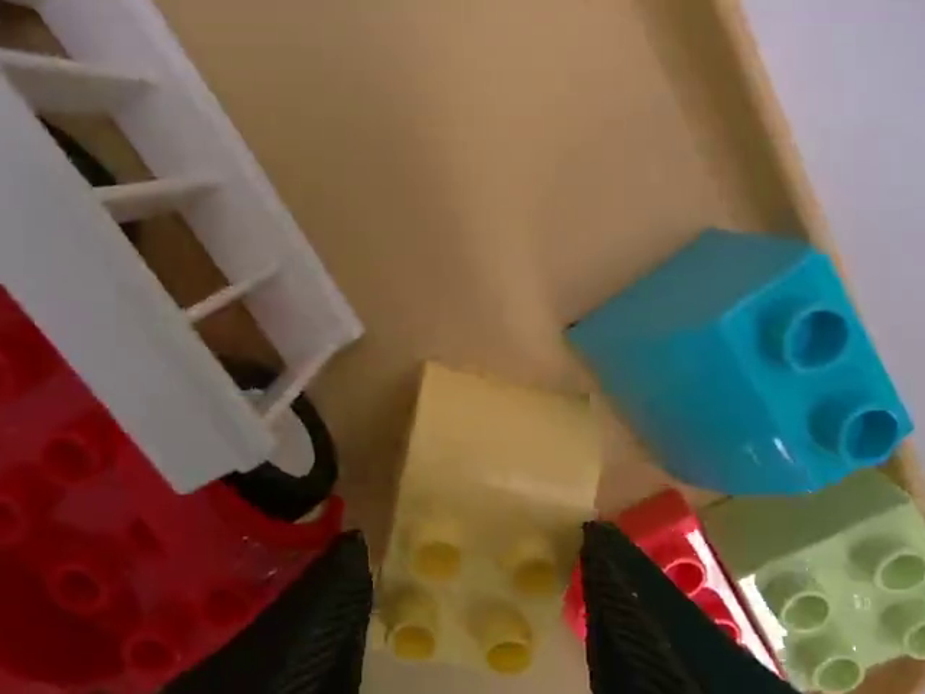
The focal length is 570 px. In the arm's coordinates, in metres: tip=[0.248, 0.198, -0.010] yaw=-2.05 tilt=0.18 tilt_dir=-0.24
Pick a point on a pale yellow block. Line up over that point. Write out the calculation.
Pale yellow block: pixel (499, 450)
Where the gripper would land: (477, 557)
Error right in the image ~ 0.003 m
Error up in the image ~ 0.020 m
Image right, in the arm's axes = (cos(yaw), sin(yaw)) = (cos(-2.05), sin(-2.05)) = (-0.461, -0.887)
Image up, in the arm's axes = (-sin(yaw), cos(yaw)) = (0.887, -0.461)
Move = error right * image right + error up * image up = 0.003 * (-0.461, -0.887) + 0.020 * (0.887, -0.461) = (0.016, -0.012) m
New position = tip + move = (0.248, 0.198) + (0.016, -0.012) = (0.264, 0.186) m
Length of the move = sqrt(0.016**2 + (-0.012)**2) = 0.02000 m
Lined up before moving (within 0.02 m)? 0.02000 >= 0.02, so no
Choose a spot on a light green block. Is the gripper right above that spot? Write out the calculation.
Light green block: pixel (831, 566)
Where the gripper would land: (477, 557)
Error right in the image ~ 0.062 m
Error up in the image ~ -0.004 m
Image right, in the arm's axes = (cos(yaw), sin(yaw)) = (cos(-2.05), sin(-2.05)) = (-0.461, -0.887)
Image up, in the arm's axes = (-sin(yaw), cos(yaw)) = (0.887, -0.461)
Move = error right * image right + error up * image up = 0.062 * (-0.461, -0.887) + (-0.004) * (0.887, -0.461) = (-0.032, -0.053) m
New position = tip + move = (0.248, 0.198) + (-0.032, -0.053) = (0.216, 0.145) m
Length of the move = sqrt((-0.032)**2 + (-0.053)**2) = 0.062 m
Lined up (within 0.02 m)? 0.062 >= 0.02, so no
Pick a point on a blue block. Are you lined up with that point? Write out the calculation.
Blue block: pixel (723, 363)
Where the gripper would land: (477, 557)
Error right in the image ~ 0.033 m
Error up in the image ~ 0.036 m
Image right, in the arm's axes = (cos(yaw), sin(yaw)) = (cos(-2.05), sin(-2.05)) = (-0.461, -0.887)
Image up, in the arm's axes = (-sin(yaw), cos(yaw)) = (0.887, -0.461)
Move = error right * image right + error up * image up = 0.033 * (-0.461, -0.887) + 0.036 * (0.887, -0.461) = (0.017, -0.046) m
New position = tip + move = (0.248, 0.198) + (0.017, -0.046) = (0.265, 0.152) m
Length of the move = sqrt(0.017**2 + (-0.046)**2) = 0.049 m
Lined up (within 0.02 m)? 0.049 >= 0.02, so no
